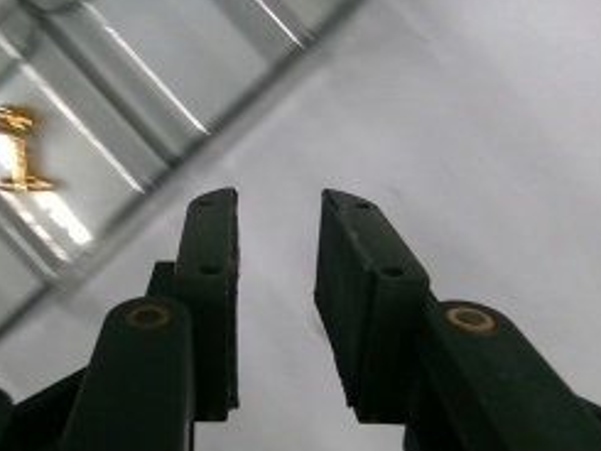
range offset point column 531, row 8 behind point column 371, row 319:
85 millimeters.
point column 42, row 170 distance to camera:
151 millimeters.
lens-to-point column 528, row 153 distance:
164 millimeters.
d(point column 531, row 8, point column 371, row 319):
127 millimeters.
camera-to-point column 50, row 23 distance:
147 millimeters.
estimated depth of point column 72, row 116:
150 millimeters.
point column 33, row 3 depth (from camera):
146 millimeters.
